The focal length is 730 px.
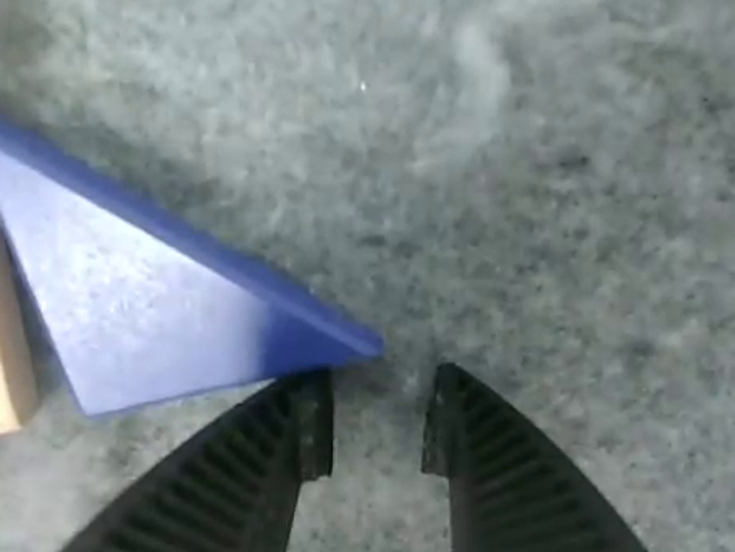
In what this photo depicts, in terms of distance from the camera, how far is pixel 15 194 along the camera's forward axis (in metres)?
0.103

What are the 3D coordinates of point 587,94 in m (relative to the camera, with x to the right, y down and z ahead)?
(0.032, -0.027, 0.108)

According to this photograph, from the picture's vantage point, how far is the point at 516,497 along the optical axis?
3.71 inches

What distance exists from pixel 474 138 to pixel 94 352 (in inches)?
2.57

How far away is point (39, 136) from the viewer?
0.111m

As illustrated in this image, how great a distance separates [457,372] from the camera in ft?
0.385

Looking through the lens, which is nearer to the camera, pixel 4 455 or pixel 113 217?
pixel 113 217

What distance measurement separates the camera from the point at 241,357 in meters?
0.110

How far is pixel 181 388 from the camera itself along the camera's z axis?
0.366 ft

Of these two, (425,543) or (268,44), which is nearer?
(268,44)

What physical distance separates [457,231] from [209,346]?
0.042 meters

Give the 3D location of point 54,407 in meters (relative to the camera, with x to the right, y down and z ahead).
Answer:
(-0.052, 0.022, 0.122)

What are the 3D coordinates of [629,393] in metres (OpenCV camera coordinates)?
(0.043, 0.019, 0.122)

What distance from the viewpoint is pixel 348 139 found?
0.363ft

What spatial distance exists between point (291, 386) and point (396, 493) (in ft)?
0.095

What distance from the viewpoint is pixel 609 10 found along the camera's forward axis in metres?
0.105

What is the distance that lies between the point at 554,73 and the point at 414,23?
22 millimetres

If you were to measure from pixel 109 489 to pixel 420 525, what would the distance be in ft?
0.176

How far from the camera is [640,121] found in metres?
0.110

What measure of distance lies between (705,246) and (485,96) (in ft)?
0.138

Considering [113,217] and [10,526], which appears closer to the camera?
[113,217]
